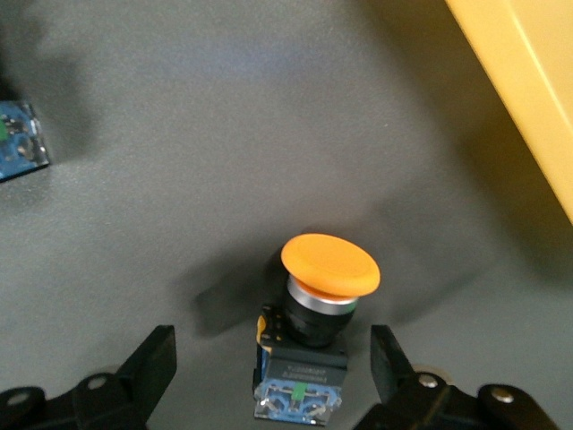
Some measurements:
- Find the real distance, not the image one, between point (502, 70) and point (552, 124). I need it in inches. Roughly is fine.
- 1 inch or so.
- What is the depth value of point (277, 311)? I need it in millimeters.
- It's roughly 152 millimeters from the lens.
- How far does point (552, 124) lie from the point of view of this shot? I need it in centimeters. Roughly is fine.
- Approximately 11 centimeters.
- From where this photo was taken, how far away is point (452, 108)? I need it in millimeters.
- 138 millimeters, roughly.
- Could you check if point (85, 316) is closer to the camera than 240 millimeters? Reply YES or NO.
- YES.
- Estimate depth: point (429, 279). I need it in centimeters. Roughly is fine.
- It's roughly 17 centimeters from the lens.
